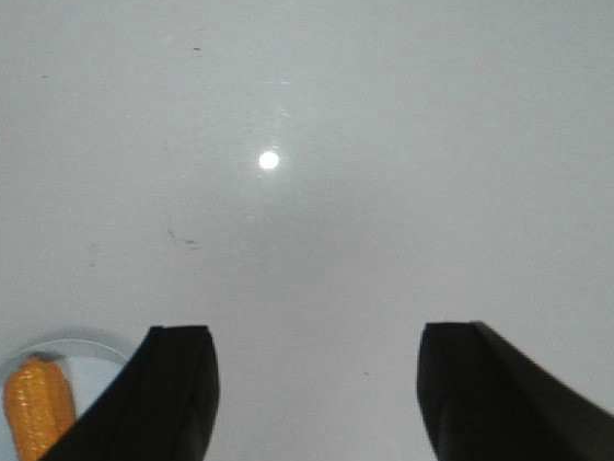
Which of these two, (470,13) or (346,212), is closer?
(346,212)

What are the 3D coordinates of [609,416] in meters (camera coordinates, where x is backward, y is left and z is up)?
(-0.079, -0.043, -0.027)

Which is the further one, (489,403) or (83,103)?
(83,103)

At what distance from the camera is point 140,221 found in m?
0.511

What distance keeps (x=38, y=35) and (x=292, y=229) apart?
1.185ft

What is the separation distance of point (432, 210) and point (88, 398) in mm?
344

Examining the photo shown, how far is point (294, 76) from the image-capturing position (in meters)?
0.555

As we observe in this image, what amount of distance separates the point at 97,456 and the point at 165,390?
0.016 m

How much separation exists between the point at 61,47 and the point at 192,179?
0.220 metres

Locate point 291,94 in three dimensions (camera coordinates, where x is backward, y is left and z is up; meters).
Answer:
(-0.548, 0.016, 0.139)

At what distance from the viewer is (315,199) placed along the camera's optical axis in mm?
510

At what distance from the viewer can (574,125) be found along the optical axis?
0.522m

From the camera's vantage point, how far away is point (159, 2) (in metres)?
0.595

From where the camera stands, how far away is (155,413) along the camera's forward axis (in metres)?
0.085

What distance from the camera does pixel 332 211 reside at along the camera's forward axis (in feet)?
1.658

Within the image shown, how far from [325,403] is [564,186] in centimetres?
29.3

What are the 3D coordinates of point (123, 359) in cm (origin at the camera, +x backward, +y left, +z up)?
(-47.0, 15.9, -11.2)

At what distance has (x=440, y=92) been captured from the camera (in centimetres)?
54.1

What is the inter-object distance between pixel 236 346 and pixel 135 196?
0.581ft

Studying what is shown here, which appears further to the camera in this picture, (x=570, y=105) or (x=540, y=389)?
(x=570, y=105)

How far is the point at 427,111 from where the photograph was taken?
1.754 ft

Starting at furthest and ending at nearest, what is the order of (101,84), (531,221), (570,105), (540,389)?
(101,84), (570,105), (531,221), (540,389)

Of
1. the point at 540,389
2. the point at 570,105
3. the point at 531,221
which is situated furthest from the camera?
the point at 570,105
